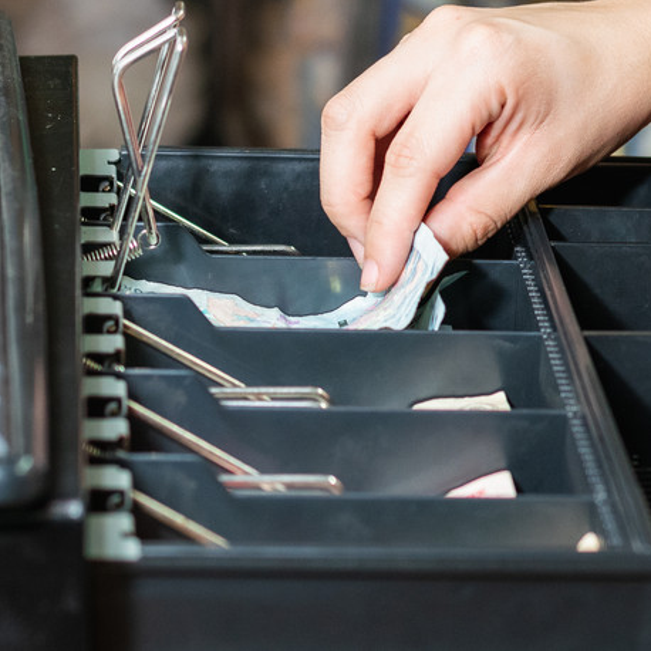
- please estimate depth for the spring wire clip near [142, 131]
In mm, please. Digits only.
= 1049
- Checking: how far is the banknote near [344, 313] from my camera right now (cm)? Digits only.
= 106.7
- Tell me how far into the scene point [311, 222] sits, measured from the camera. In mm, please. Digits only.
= 1154
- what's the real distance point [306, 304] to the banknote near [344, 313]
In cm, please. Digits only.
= 3.4
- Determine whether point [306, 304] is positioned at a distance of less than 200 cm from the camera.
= yes
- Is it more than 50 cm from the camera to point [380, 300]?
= yes
